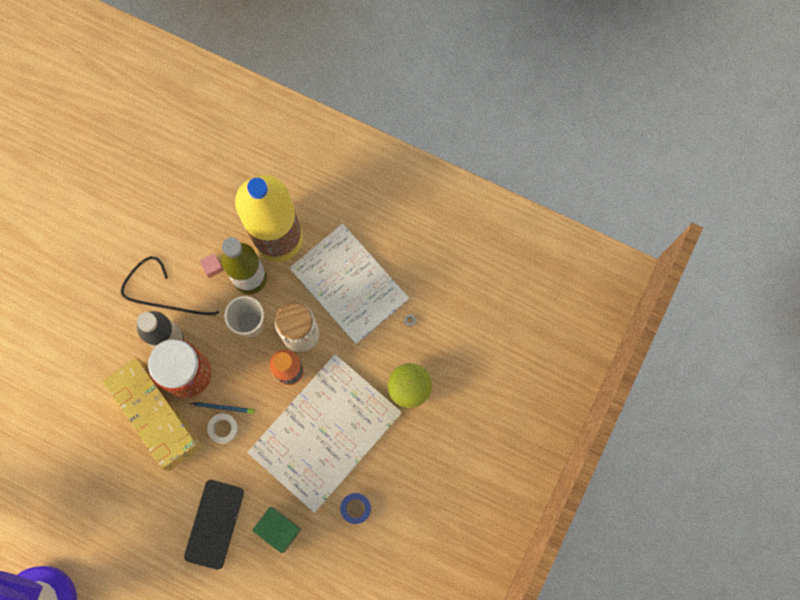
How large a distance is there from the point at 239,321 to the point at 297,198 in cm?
24.8

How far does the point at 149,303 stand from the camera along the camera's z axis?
6.505 ft

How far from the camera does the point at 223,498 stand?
191.3 centimetres

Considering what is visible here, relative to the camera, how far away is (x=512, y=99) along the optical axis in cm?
304.0

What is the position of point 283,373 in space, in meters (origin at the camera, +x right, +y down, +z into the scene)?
(-0.194, 0.123, 1.867)

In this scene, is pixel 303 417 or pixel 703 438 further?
pixel 703 438

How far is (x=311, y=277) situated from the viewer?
6.519ft

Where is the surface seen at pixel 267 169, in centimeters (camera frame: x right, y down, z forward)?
(-24.1, -23.8, 203.9)

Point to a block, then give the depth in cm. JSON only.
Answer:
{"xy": [276, 529], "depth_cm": 184.9}

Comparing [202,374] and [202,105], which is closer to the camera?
[202,374]

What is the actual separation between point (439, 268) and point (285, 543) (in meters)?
0.549

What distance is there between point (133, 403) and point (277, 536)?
1.081 ft

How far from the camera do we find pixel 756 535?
281.0cm

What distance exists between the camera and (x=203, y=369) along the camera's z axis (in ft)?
6.159

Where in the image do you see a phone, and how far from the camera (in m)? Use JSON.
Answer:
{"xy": [214, 524], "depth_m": 1.904}

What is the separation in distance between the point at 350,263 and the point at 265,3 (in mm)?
1366

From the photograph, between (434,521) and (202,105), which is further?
(202,105)

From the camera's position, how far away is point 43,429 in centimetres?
194.4

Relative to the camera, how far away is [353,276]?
6.521 ft
